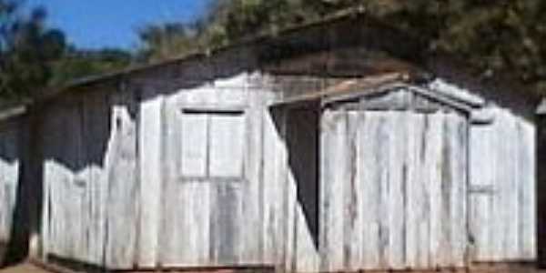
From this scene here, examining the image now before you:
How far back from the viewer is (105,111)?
19.5 meters

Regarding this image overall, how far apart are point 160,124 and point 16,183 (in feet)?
26.0

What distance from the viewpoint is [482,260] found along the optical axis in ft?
66.6

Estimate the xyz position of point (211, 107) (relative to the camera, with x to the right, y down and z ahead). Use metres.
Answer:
(-0.89, -0.42, 18.97)

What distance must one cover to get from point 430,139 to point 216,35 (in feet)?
45.4

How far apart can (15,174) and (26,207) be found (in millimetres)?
1451

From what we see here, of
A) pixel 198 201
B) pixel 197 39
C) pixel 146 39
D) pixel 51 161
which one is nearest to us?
pixel 198 201

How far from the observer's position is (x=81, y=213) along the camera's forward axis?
20516 millimetres

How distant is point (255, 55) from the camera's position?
19500mm

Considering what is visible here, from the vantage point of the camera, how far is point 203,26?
1588 inches

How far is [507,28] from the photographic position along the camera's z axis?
24.0 meters

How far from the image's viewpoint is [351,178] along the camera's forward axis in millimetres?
18875

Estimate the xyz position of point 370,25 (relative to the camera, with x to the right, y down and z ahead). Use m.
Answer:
(1.53, -1.73, 20.45)

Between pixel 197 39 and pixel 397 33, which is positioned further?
pixel 197 39

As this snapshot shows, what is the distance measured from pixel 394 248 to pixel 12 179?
9817 mm

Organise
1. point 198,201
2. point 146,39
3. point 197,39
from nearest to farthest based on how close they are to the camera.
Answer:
point 198,201
point 197,39
point 146,39

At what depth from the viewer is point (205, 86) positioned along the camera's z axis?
18969mm

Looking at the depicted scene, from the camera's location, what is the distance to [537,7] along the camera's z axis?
22922mm

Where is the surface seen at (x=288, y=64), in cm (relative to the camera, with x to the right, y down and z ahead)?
(23, -109, 1975)

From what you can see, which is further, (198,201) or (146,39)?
(146,39)

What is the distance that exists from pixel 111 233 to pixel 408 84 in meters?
4.85

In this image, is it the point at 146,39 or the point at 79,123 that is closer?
the point at 79,123

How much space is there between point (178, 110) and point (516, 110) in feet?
18.7
